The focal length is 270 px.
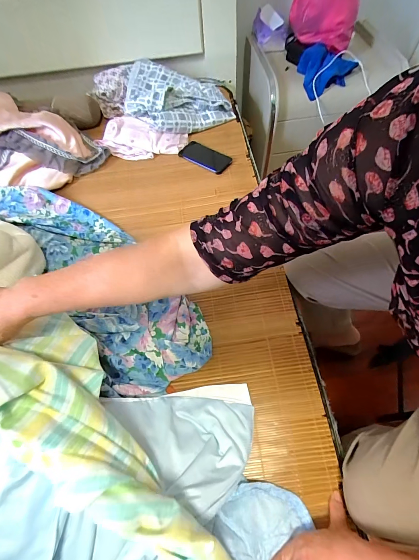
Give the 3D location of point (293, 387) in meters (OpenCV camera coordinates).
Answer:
(0.153, 0.195, 0.500)

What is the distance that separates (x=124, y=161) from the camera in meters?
0.847

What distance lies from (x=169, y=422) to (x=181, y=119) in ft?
2.716

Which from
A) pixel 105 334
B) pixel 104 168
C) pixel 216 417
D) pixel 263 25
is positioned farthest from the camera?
pixel 263 25

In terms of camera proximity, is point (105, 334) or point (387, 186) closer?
point (387, 186)

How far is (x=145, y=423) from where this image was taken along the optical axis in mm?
425

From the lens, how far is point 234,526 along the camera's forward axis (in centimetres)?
38.2

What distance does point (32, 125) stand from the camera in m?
0.783

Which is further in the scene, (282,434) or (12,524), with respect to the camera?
(282,434)

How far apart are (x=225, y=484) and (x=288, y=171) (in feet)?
1.352

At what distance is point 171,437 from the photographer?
1.399 ft

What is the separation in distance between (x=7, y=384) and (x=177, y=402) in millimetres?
269

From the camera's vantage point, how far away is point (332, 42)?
911 millimetres

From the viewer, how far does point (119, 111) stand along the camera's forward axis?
95.1 cm

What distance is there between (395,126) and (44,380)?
1.330 ft

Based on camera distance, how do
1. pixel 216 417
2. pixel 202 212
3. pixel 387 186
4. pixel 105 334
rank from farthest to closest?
1. pixel 202 212
2. pixel 105 334
3. pixel 216 417
4. pixel 387 186

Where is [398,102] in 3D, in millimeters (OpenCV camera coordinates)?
(125, -117, 181)

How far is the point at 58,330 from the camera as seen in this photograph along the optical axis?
0.431 metres

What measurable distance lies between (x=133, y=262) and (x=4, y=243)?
0.372m

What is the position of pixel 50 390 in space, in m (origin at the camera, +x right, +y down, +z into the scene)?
(-0.185, 0.128, 0.318)

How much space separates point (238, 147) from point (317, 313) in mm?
554

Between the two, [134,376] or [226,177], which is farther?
[226,177]

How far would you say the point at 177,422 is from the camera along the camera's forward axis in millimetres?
463
